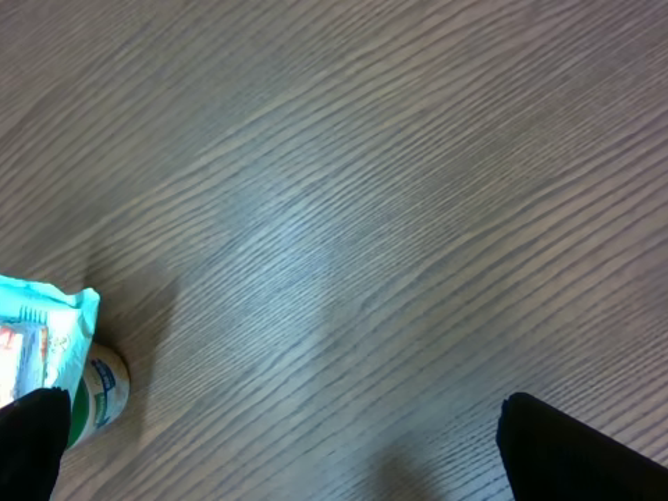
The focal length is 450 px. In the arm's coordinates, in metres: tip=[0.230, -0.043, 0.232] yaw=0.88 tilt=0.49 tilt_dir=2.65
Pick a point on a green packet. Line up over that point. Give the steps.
Green packet: pixel (16, 299)
Going straight down, the gripper lands at: (323, 312)
Gap right in the picture ≈ -0.168 m
Gap up in the picture ≈ 0.014 m
Picture right, in the arm's axes = (cos(yaw), sin(yaw)) = (cos(0.88), sin(0.88)) = (0.637, 0.771)
Picture up, in the arm's axes = (-sin(yaw), cos(yaw)) = (-0.771, 0.637)
Move = gap right · picture right + gap up · picture up = -0.168 · (0.637, 0.771) + 0.014 · (-0.771, 0.637) = (-0.118, -0.121) m
New position = tip + move = (0.230, -0.043) + (-0.118, -0.121) = (0.112, -0.164) m
Distance to move = √((-0.118)² + (-0.121)²) = 0.169 m
Lined up already (within 0.02 m)? 0.169 ≥ 0.02, so no
